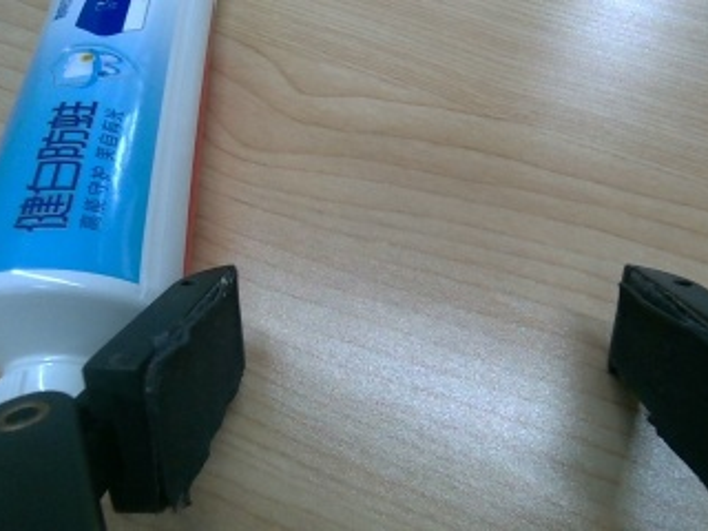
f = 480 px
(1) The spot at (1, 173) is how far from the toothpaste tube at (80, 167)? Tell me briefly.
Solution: Just about 0.014 meters.
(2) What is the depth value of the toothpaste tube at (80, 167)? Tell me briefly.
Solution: I'd estimate 0.089 meters.
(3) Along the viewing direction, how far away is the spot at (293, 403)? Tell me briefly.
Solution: I'd say 0.103 meters.
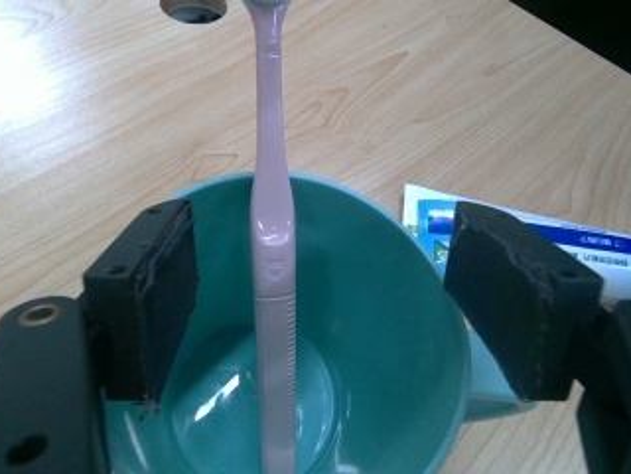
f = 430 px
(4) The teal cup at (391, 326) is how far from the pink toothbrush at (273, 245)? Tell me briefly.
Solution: Just about 0.055 meters.
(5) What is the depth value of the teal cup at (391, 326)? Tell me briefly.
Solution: I'd estimate 0.137 meters.
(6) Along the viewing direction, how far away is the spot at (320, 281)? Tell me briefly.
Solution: I'd say 0.155 meters.
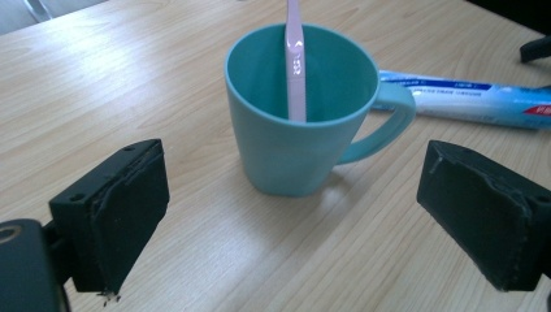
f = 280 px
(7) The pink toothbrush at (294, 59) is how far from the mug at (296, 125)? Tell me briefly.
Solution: Just about 0.064 meters.
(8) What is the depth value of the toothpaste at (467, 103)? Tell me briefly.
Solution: I'd estimate 0.263 meters.
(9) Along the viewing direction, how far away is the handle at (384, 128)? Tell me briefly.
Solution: I'd say 0.195 meters.
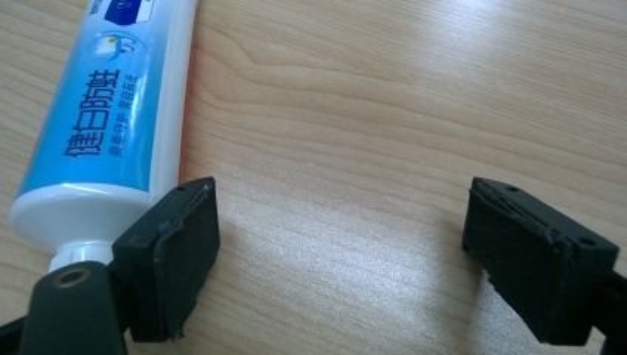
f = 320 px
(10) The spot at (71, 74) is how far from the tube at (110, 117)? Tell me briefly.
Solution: Just about 0.025 meters.
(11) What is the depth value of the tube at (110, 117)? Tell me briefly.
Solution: I'd estimate 0.085 meters.
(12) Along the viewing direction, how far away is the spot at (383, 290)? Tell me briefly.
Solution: I'd say 0.099 meters.
